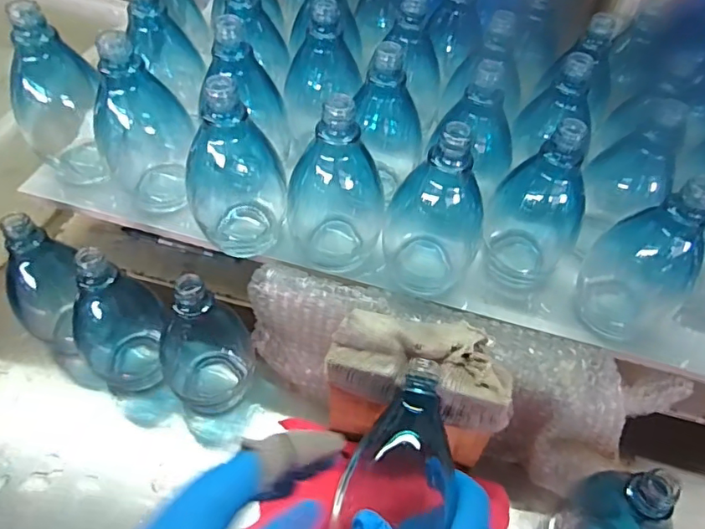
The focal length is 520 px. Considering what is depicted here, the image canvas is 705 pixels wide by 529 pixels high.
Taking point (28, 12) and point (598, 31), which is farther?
point (598, 31)

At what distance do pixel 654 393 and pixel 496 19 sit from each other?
0.331 m

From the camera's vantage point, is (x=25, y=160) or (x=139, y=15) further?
(x=25, y=160)

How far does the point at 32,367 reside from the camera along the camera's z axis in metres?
0.515

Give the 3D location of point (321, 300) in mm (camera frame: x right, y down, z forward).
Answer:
(-22, 28, 395)

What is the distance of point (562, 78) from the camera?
39.7cm

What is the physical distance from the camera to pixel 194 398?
484mm

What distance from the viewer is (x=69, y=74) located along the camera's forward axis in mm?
429

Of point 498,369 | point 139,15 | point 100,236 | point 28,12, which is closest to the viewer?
point 498,369

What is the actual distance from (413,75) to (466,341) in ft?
0.847

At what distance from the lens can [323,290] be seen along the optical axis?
1.290 feet

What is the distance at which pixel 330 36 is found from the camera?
42.4cm

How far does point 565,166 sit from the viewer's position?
0.343 metres

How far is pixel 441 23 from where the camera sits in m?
0.498

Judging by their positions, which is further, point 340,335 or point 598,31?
point 598,31

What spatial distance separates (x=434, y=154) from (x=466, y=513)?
0.223 meters

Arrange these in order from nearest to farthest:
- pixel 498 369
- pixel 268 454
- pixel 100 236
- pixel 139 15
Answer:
pixel 268 454 < pixel 498 369 < pixel 139 15 < pixel 100 236

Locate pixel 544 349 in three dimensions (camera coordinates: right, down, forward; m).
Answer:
(0.144, 0.064, 0.375)

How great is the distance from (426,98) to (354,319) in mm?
246

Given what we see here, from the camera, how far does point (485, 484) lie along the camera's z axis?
0.417m

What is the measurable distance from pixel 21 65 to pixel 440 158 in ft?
1.056

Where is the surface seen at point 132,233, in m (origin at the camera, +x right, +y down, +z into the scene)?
(-0.215, -0.031, 0.533)

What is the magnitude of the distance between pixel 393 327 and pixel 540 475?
0.178 metres
